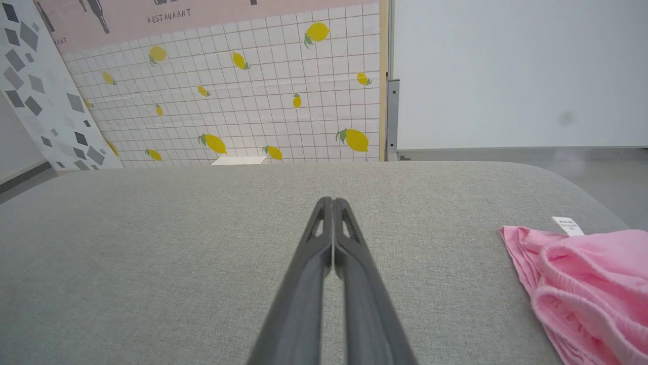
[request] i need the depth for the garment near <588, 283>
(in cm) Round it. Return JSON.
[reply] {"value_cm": 18}
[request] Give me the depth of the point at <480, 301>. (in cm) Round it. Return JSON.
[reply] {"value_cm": 20}
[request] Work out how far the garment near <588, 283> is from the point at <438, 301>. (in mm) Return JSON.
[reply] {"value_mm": 107}
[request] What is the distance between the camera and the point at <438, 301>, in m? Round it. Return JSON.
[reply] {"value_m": 0.20}
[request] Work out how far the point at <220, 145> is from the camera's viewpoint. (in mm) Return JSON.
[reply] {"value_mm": 944}
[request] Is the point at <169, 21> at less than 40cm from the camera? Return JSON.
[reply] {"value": false}
